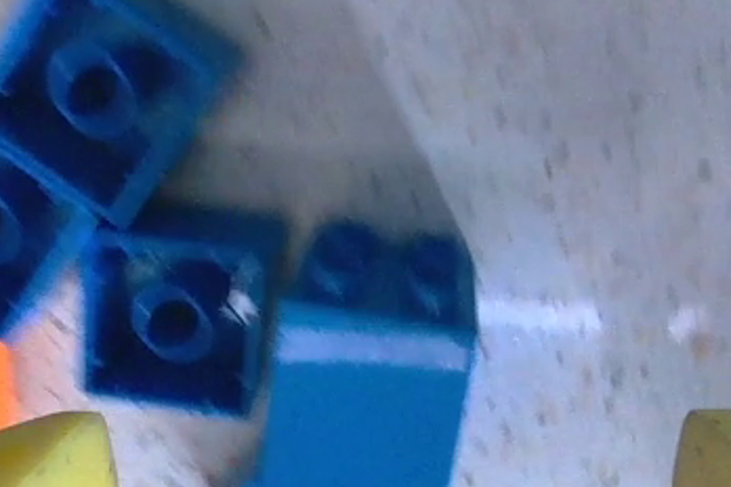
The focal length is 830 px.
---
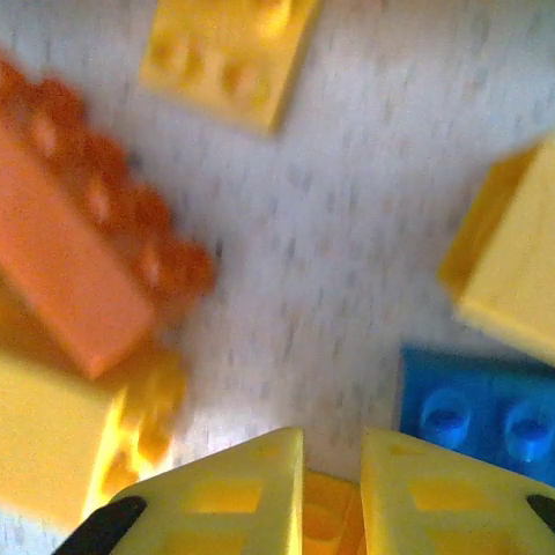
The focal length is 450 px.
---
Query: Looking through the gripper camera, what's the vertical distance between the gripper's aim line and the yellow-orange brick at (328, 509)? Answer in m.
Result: Down: 0.025 m
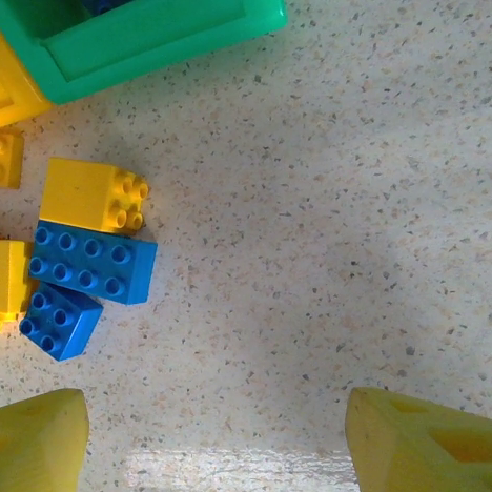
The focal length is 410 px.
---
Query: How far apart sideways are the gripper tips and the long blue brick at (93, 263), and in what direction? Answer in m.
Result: Left: 0.060 m
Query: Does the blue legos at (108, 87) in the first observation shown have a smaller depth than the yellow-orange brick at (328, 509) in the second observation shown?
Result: No
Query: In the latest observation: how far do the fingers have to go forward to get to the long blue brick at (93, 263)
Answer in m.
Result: 0.115 m
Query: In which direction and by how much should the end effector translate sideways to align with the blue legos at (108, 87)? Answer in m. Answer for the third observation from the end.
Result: Left: 0.047 m
